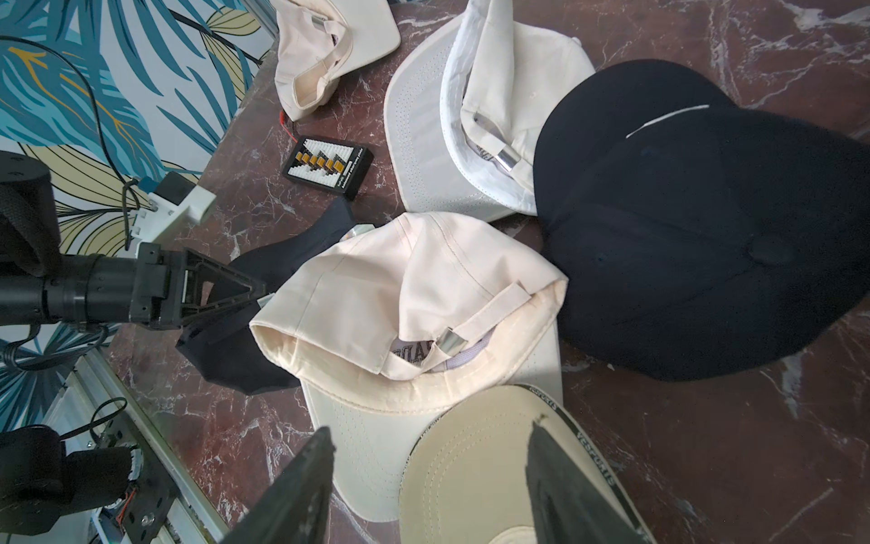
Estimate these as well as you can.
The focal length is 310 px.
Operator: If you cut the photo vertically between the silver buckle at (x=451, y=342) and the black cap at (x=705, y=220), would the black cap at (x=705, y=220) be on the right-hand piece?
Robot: yes
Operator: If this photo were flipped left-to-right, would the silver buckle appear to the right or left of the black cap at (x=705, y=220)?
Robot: right
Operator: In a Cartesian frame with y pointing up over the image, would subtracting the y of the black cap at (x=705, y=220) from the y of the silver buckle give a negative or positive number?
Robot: negative
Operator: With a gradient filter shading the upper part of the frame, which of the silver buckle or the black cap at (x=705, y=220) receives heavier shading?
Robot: the black cap
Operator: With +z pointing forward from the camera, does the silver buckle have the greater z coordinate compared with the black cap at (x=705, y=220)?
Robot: yes
